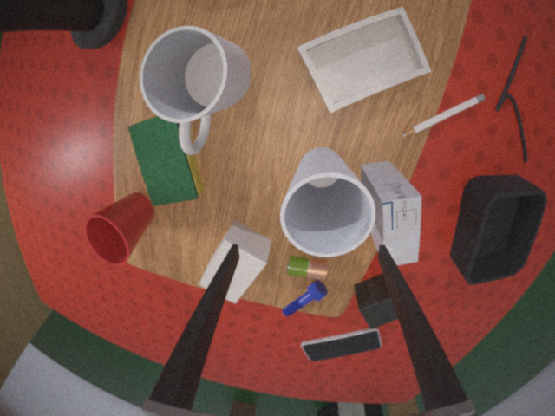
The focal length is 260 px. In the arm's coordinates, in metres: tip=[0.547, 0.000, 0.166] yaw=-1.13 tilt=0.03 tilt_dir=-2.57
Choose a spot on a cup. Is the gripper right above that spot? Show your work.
Cup: at (326, 206)
Going straight down, the gripper lands at: (308, 181)
Gap right in the picture ≈ 0.018 m
Gap up in the picture ≈ -0.011 m
Picture right, in the arm's axes = (cos(yaw), sin(yaw)) = (cos(-1.13), sin(-1.13)) = (0.427, -0.904)
Picture up, in the arm's axes = (-sin(yaw), cos(yaw)) = (0.904, 0.427)
Move = gap right * picture right + gap up * picture up = 0.018 * (0.427, -0.904) + (-0.011) * (0.904, 0.427) = (-0.002, -0.021) m
Goal = tip + move = (0.547, 0.000) + (-0.002, -0.021) = (0.545, -0.021) m
Distance to move = sqrt((-0.002)^2 + (-0.021)^2) = 0.021 m
Lined up (within 0.02 m)? 0.021 >= 0.02, so no
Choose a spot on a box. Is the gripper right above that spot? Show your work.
Box: at (394, 211)
Going straight down, the gripper lands at: (308, 181)
Gap right in the picture ≈ 0.069 m
Gap up in the picture ≈ 0.013 m (as if seen from straight overhead; perspective puts the point's pixel below the landing spot)
Picture right, in the arm's axes = (cos(yaw), sin(yaw)) = (cos(-1.13), sin(-1.13)) = (0.427, -0.904)
Picture up, in the arm's axes = (-sin(yaw), cos(yaw)) = (0.904, 0.427)
Move = gap right * picture right + gap up * picture up = 0.069 * (0.427, -0.904) + 0.013 * (0.904, 0.427) = (0.041, -0.057) m
Goal = tip + move = (0.547, 0.000) + (0.041, -0.057) = (0.588, -0.057) m
Distance to move = sqrt(0.041^2 + (-0.057)^2) = 0.070 m
Lined up (within 0.02 m)? 0.070 >= 0.02, so no
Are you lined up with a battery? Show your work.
Battery: at (307, 268)
Going straight down, the gripper lands at: (308, 181)
Gap right in the picture ≈ -0.001 m
Gap up in the picture ≈ -0.108 m
Picture right, in the arm's axes = (cos(yaw), sin(yaw)) = (cos(-1.13), sin(-1.13)) = (0.427, -0.904)
Picture up, in the arm's axes = (-sin(yaw), cos(yaw)) = (0.904, 0.427)
Move = gap right * picture right + gap up * picture up = -0.001 * (0.427, -0.904) + (-0.108) * (0.904, 0.427) = (-0.098, -0.045) m
Goal = tip + move = (0.547, 0.000) + (-0.098, -0.045) = (0.449, -0.045) m
Distance to move = sqrt((-0.098)^2 + (-0.045)^2) = 0.108 m
Lined up (within 0.02 m)? 0.108 >= 0.02, so no
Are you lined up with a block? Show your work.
Block: at (248, 262)
Going straight down, the gripper lands at: (308, 181)
Gap right in the picture ≈ -0.068 m
Gap up in the picture ≈ -0.081 m
Picture right, in the arm's axes = (cos(yaw), sin(yaw)) = (cos(-1.13), sin(-1.13)) = (0.427, -0.904)
Picture up, in the arm's axes = (-sin(yaw), cos(yaw)) = (0.904, 0.427)
Move = gap right * picture right + gap up * picture up = -0.068 * (0.427, -0.904) + (-0.081) * (0.904, 0.427) = (-0.102, 0.027) m
Goal = tip + move = (0.547, 0.000) + (-0.102, 0.027) = (0.445, 0.027) m
Distance to move = sqrt((-0.102)^2 + 0.027^2) = 0.106 m
Lined up (within 0.02 m)? 0.106 >= 0.02, so no
